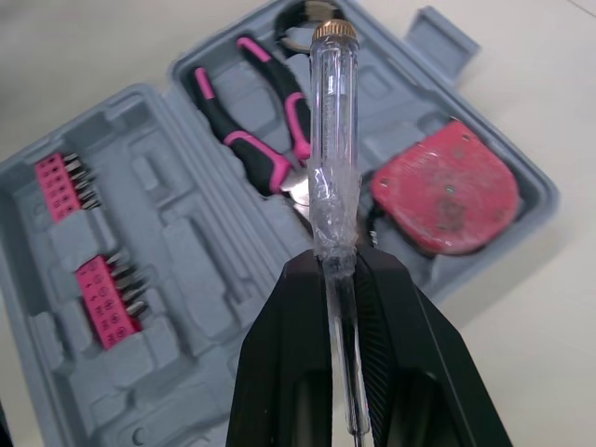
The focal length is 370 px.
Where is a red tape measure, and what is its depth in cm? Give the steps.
Location: (445, 201)
Edges: (407, 149), (493, 239)
Span in pixels = sqrt((493 - 407)^2 + (239 - 149)^2) = 124 px
Physical span ≈ 5.8 cm
Distance = focal length * physical span / span in pixels = 370 * 5.8 / 124 = 17.3 cm
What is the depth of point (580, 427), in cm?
14.7
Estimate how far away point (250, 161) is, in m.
0.194
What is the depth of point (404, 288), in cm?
7.2
